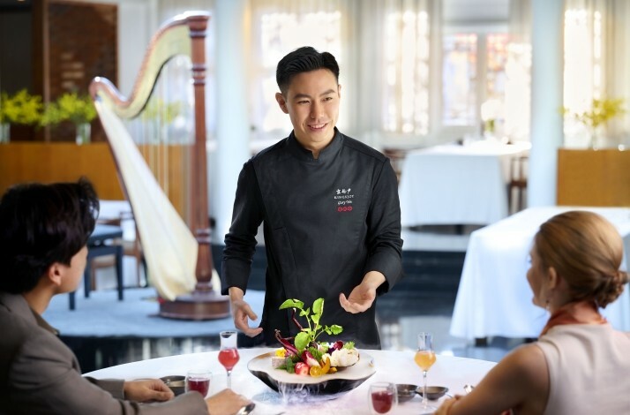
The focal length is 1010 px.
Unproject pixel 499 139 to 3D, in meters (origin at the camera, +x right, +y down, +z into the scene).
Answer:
(2.35, -0.87, 12.89)

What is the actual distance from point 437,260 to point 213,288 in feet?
7.88

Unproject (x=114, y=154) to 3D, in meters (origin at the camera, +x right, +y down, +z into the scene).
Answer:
(-1.30, -0.35, 6.57)

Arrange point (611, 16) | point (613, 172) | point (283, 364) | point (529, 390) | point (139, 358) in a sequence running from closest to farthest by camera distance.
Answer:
point (529, 390) → point (283, 364) → point (139, 358) → point (613, 172) → point (611, 16)

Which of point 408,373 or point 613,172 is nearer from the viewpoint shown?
point 408,373

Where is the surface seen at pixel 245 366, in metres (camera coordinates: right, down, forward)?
(-0.17, 0.39, 2.51)

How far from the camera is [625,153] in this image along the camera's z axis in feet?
27.8

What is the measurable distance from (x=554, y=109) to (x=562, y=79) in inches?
11.4

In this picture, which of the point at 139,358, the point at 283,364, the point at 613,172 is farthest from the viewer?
the point at 613,172

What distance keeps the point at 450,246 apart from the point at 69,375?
7.55 meters

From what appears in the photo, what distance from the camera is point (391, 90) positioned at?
13.0 m

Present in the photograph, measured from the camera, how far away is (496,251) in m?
5.70

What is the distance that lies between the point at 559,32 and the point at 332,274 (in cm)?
701

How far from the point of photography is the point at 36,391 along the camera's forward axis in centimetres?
172

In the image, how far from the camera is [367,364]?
229 centimetres

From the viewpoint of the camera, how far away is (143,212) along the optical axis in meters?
6.66

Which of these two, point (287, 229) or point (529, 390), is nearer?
point (529, 390)

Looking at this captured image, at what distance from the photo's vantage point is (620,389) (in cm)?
177

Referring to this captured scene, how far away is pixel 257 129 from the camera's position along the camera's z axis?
507 inches

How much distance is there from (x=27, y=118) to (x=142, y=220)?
4201mm

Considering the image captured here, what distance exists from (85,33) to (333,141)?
32.7ft

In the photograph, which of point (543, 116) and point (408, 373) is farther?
point (543, 116)

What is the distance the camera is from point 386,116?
13039 millimetres
